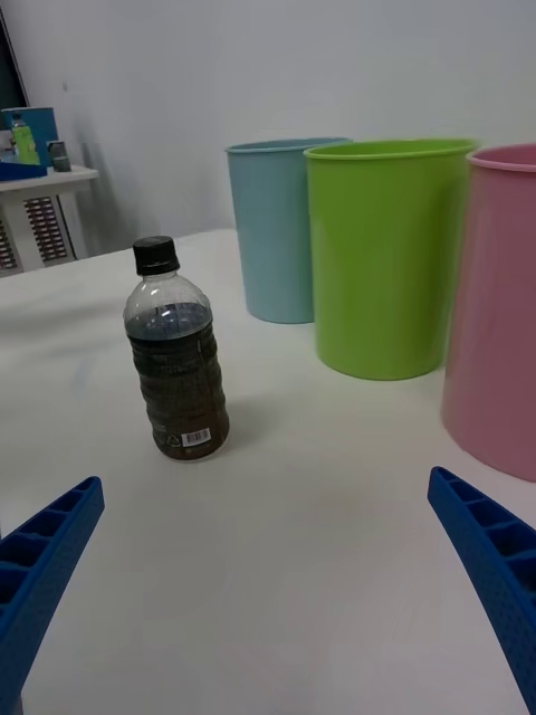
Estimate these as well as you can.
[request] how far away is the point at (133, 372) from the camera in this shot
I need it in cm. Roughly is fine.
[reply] 52
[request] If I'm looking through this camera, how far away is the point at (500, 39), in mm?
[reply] 477
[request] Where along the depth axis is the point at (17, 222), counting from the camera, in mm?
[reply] 1535
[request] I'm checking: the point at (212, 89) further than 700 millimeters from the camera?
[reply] Yes
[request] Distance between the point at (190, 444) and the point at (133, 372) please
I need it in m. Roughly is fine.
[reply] 0.19
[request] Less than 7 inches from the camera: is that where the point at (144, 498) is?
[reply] No
